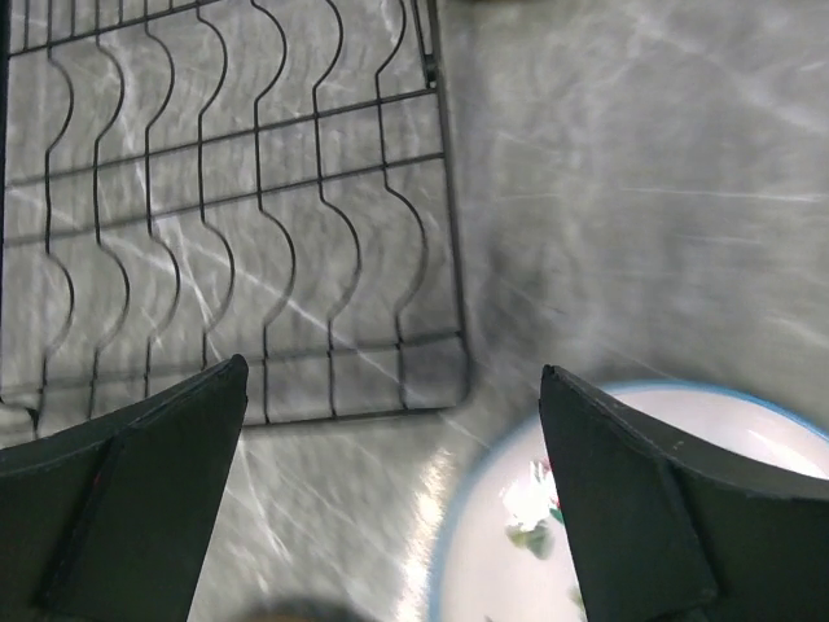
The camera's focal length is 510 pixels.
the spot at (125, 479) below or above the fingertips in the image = Below
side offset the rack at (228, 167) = Left 11 cm
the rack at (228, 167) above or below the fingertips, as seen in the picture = Above
